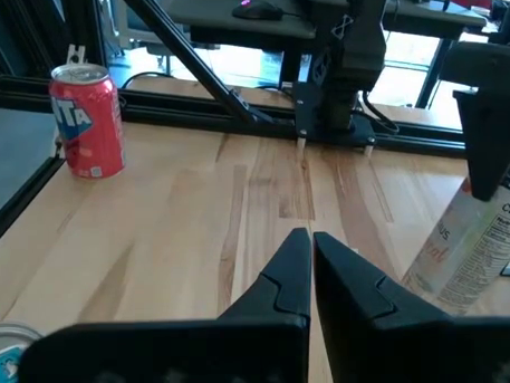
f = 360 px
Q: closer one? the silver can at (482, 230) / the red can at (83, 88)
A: silver can
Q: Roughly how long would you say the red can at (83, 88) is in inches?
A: 5.0
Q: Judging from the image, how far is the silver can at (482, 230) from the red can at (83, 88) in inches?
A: 15.1
